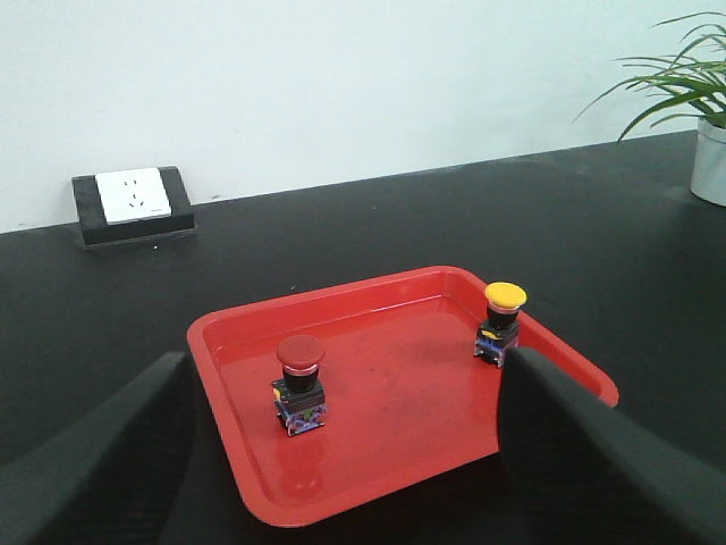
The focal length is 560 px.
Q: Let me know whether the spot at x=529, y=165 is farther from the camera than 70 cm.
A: yes
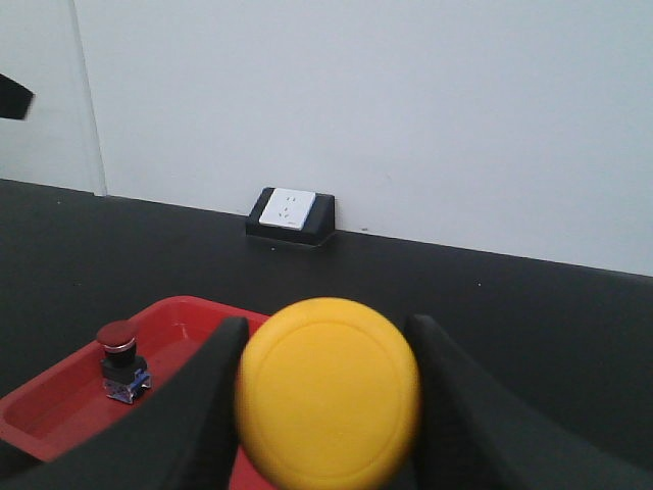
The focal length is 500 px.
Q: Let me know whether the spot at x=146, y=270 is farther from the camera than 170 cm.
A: no
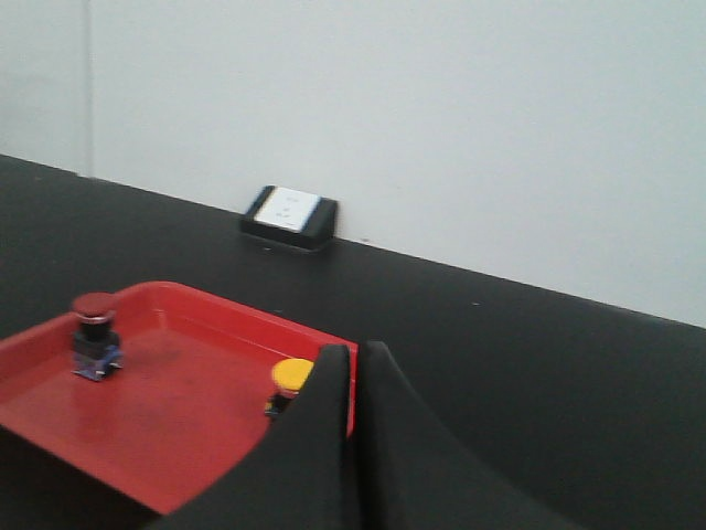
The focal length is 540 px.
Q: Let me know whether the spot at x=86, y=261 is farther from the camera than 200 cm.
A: no
